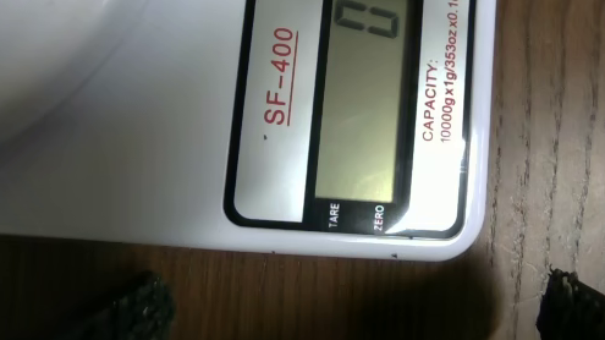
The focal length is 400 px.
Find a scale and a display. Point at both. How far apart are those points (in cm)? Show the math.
Scale: at (227, 91), depth ≈ 8.9 cm
Display: at (369, 23), depth ≈ 9.7 cm
Difference in the image plane ≈ 3.7 cm
Depth difference = 9.7 - 8.9 = 0.8 cm
Straight-line distance = √(difference in the image plane² + depth difference²) = √(3.7² + 0.8²) = 3.8 cm
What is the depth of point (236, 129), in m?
0.089
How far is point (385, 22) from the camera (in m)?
0.098
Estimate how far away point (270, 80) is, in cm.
9.1
